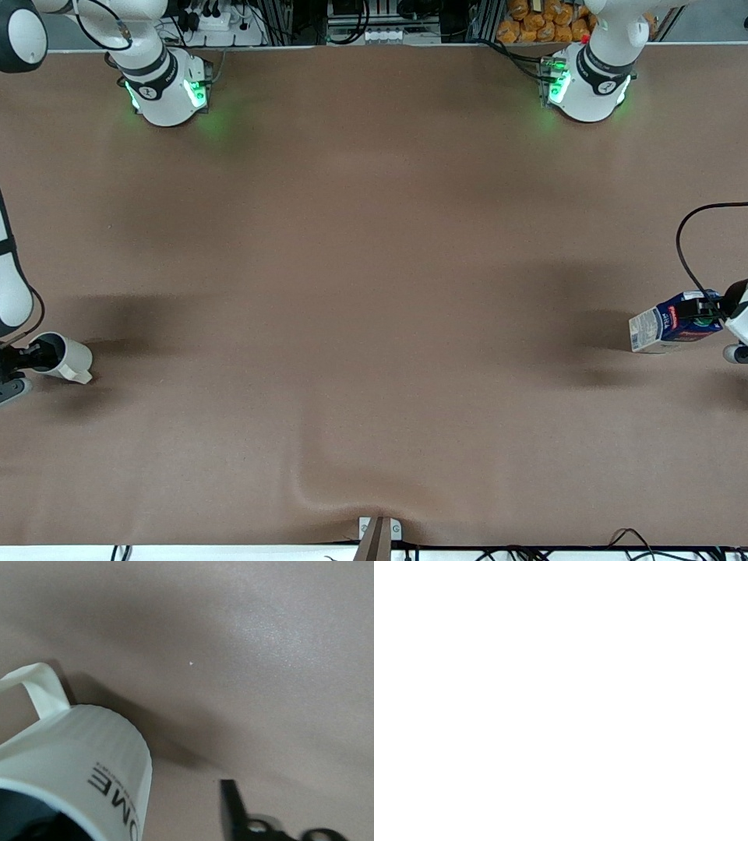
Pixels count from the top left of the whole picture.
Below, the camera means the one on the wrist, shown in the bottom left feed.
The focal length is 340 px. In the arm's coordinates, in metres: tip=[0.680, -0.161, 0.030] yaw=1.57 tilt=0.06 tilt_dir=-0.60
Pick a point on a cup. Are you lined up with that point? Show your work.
Cup: at (47, 791)
Going straight down, the gripper lands at: (163, 762)
Error right in the image: about -0.028 m
Error up in the image: about 0.033 m (as if seen from straight overhead; perspective puts the point's pixel below the landing spot)
Image right, in the arm's axes = (cos(yaw), sin(yaw)) = (cos(1.57), sin(1.57)) = (0.001, 1.000)
Image up, in the arm's axes = (-sin(yaw), cos(yaw)) = (-1.000, 0.001)
Move = error right * image right + error up * image up = -0.028 * (0.001, 1.000) + 0.033 * (-1.000, 0.001) = (-0.033, -0.028) m
Target = tip + move = (0.680, -0.161) + (-0.033, -0.028) = (0.647, -0.189) m
Length of the move = sqrt((-0.033)^2 + (-0.028)^2) = 0.043 m
Lined up (within 0.02 m)? 0.043 >= 0.02, so no
